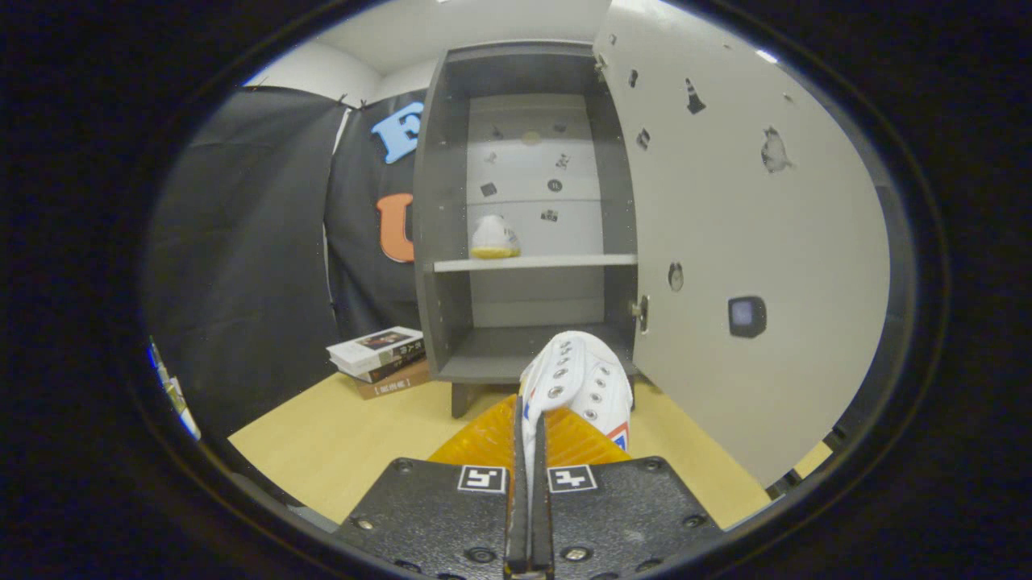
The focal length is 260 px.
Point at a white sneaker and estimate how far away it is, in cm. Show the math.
Pixel: (496, 242)
Endpoints: (471, 238), (515, 235)
Size in the image = √((515 − 471)² + (238 − 235)²) = 44 px
Physical size ≈ 6.6 cm
Distance = focal length × physical size / size in the image = 260 × 6.6 / 44 = 39.0 cm
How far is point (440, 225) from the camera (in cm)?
42.7
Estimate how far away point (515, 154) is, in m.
0.592
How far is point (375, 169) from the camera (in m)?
0.824
